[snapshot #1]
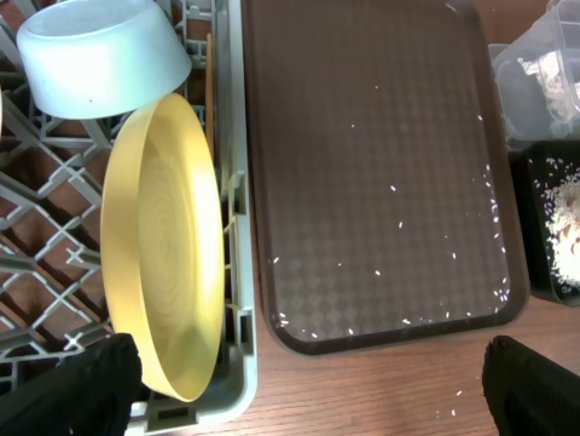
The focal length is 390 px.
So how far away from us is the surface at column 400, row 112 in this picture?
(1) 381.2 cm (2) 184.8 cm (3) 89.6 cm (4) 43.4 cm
(4) 43.4 cm

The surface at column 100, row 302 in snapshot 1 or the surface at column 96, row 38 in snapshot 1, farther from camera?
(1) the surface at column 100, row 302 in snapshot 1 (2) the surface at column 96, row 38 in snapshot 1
(1) the surface at column 100, row 302 in snapshot 1

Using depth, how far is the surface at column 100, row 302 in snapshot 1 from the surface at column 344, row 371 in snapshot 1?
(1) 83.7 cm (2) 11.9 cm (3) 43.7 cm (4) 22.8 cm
(4) 22.8 cm

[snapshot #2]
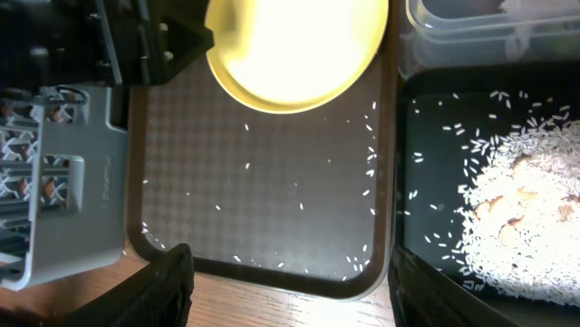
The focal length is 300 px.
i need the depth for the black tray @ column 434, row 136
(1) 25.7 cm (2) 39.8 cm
(1) 25.7 cm

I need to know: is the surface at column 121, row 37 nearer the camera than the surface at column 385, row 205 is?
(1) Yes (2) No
(1) Yes

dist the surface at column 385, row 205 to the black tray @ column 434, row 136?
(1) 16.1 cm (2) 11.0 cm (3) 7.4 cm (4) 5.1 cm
(3) 7.4 cm

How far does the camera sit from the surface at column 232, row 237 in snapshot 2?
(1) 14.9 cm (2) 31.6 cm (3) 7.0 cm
(2) 31.6 cm

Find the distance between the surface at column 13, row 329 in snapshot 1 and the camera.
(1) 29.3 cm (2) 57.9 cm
(1) 29.3 cm

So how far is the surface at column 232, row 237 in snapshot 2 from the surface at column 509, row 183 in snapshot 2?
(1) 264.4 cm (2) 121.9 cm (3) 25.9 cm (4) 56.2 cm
(3) 25.9 cm

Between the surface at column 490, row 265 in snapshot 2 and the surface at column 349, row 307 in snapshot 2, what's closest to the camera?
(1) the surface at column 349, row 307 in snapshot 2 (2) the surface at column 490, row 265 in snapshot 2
(2) the surface at column 490, row 265 in snapshot 2

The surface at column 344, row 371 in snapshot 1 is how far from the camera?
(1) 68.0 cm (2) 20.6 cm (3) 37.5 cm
(3) 37.5 cm

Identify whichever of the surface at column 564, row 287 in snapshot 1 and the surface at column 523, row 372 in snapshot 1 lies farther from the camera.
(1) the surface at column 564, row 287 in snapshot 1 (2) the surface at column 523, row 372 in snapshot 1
(1) the surface at column 564, row 287 in snapshot 1

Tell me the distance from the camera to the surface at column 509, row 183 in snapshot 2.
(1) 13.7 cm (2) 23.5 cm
(2) 23.5 cm

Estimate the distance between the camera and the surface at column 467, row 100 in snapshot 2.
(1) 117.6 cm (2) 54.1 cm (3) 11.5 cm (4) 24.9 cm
(4) 24.9 cm

